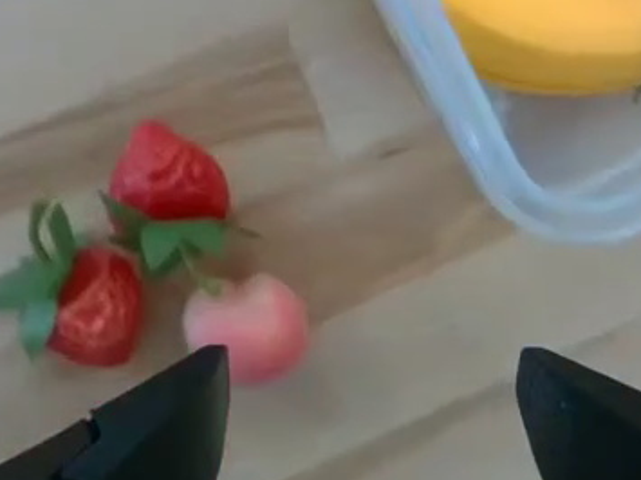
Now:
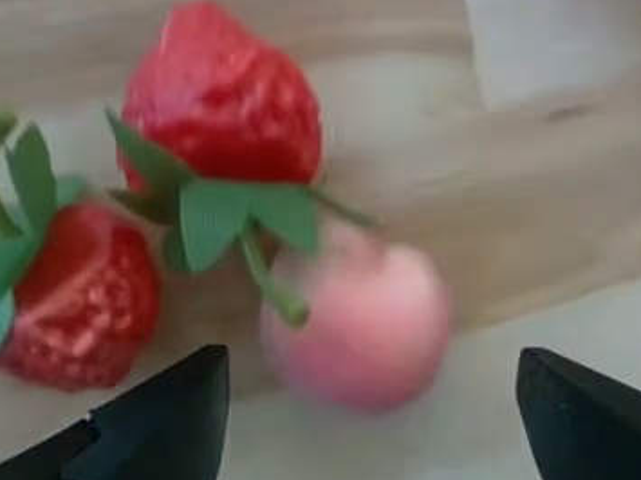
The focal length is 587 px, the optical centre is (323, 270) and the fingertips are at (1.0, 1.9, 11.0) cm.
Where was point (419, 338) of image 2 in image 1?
[282, 327]
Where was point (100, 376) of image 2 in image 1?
[109, 346]
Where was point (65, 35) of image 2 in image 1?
[73, 149]
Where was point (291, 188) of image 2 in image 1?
[207, 220]
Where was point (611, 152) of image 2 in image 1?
[425, 175]
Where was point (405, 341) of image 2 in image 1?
[274, 329]
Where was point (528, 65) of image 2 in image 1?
[360, 128]
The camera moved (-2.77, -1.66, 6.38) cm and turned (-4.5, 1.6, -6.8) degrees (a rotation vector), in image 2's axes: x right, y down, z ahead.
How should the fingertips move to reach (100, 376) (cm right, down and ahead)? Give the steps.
Match in image 1: (109, 346)
Lens distortion: small
Without the rotation = (109, 346) rotated by (4.5, -1.6, 6.8) degrees = (87, 273)
Shift in y = 273 - 376 = -103 px
Pixels from centre = 273 - 270 = 3 px
Depth = (focal length * move down - pixels from centre * move ahead) / shift = (587 * (-1.66) - 3 * 6.38) / (-103) = (-974.42 - 19.14) / (-103) = -993.56 / (-103) = 9.6 cm
Right of the camera = (x - centre x) * depth / focal length = (100 - 323) * 9.6 / 587 = -3.6 cm
Down from the camera = (y - centre y) * depth / focal length = (376 - 270) * 9.6 / 587 = 1.7 cm
Offset = (right, down, depth) - fingertips = (-3.6, 1.7, 9.6) - (1.0, 1.9, 11.0) = (-4.6, -0.2, -1.4) cm
Would the fingertips close on that exact spot? maybe
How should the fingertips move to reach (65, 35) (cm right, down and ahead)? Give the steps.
Match in image 1: (73, 149)
Lens distortion: small
Without the rotation = (73, 149) rotated by (4.5, -1.6, 6.8) degrees = (67, 67)
Shift in y = 67 - 35 = 32 px
Pixels from centre = 67 - 270 = -203 px
Depth = (focal length * move down - pixels from centre * move ahead) / shift = (587 * (-1.66) - (-203) * 6.38) / 32 = (-974.42 - (-1295.14)) / 32 = 320.72 / 32 = 10.0 cm
Right of the camera = (x - centre x) * depth / focal length = (65 - 323) * 10.0 / 587 = -4.4 cm
Down from the camera = (y - centre y) * depth / focal length = (35 - 270) * 10.0 / 587 = -4.0 cm
Offset = (right, down, depth) - fingertips = (-4.4, -4.0, 10.0) - (1.0, 1.9, 11.0) = (-5.4, -5.9, -1.0) cm
Would the fingertips close on that exact spot? no
